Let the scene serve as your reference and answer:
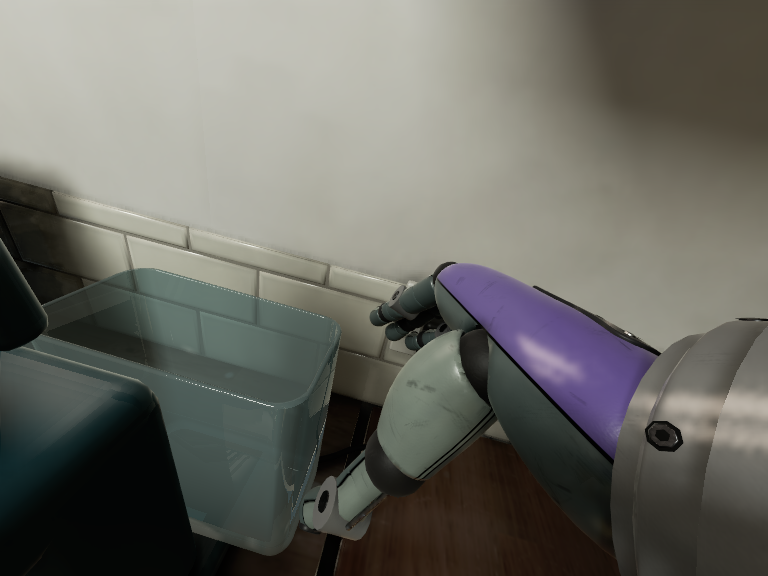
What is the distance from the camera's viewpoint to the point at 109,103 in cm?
25.2

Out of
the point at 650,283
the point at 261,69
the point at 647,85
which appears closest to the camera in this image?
the point at 647,85

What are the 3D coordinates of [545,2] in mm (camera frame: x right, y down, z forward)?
(103, -182, 182)

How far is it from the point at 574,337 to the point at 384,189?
8.46 inches

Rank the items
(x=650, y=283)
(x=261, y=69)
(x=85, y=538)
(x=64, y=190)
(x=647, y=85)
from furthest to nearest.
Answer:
1. (x=64, y=190)
2. (x=650, y=283)
3. (x=261, y=69)
4. (x=647, y=85)
5. (x=85, y=538)

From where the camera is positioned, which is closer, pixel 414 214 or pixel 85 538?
pixel 85 538

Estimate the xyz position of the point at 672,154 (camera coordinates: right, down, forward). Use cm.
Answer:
(21.0, -9.7, 20.8)

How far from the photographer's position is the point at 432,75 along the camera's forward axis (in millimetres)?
208

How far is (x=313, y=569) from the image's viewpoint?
227 mm

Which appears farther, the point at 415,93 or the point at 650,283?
the point at 650,283

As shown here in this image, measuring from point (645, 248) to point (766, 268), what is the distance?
0.094m

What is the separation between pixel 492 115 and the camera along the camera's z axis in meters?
0.213

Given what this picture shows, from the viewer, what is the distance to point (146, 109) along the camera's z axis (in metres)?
0.249

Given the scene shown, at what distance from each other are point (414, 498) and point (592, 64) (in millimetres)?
389

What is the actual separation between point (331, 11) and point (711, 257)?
351mm

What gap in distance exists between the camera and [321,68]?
0.216 metres

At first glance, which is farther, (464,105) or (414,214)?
(414,214)

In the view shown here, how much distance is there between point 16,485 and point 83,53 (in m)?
0.329

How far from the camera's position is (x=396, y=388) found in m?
0.089

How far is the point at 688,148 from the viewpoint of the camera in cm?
20.5

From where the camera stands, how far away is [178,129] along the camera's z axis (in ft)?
0.830

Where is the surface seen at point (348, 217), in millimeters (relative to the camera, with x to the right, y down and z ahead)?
(-33, -66, 266)

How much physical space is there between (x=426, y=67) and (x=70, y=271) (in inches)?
17.83
